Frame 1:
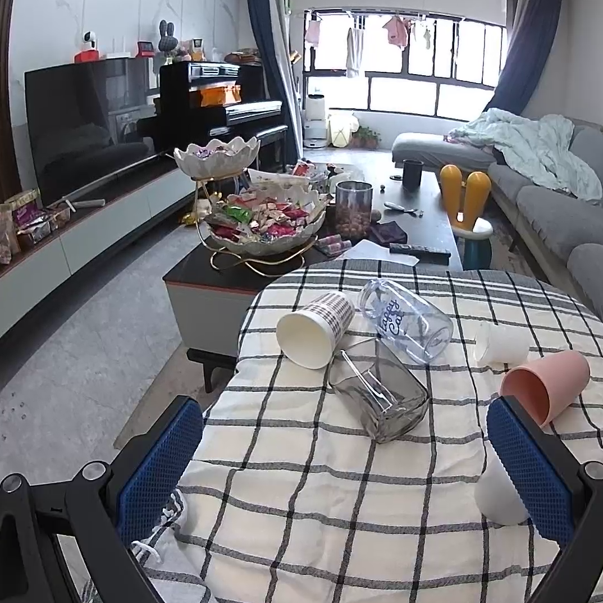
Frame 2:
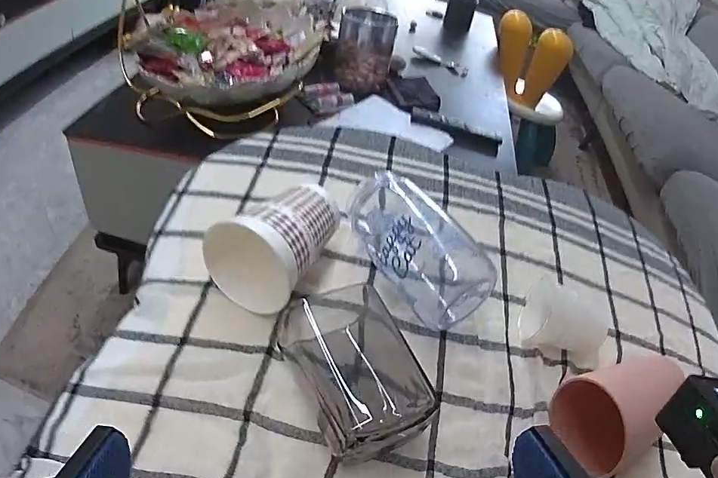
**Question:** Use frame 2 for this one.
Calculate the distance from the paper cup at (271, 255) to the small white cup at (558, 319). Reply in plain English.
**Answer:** That's roughly 21.4 cm.

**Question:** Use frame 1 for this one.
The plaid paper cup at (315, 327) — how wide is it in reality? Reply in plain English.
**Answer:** Somewhere near 6.6 cm.

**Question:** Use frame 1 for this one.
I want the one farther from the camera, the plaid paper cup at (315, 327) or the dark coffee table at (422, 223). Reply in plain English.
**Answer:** The dark coffee table is further.

